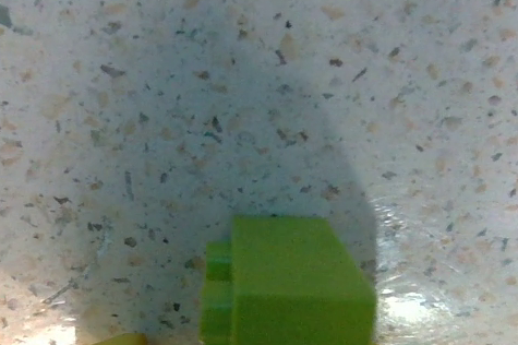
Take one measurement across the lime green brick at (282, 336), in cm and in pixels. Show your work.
True size: about 2.4 cm
Edges: (200, 334), (369, 339)
Apparent size = sqrt((369 - 200)^2 + (339 - 334)^2) = 169 px
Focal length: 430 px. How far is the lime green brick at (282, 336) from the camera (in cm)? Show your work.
Distance = focal length * true size / apparent size = 430 * 2.4 / 169 = 6.1 cm
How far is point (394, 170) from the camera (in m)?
0.083
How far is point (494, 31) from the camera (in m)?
0.076
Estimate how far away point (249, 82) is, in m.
0.078
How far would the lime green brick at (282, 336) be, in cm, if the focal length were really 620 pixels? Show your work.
Distance = focal length * true size / apparent size = 620 * 2.4 / 169 = 8.8 cm
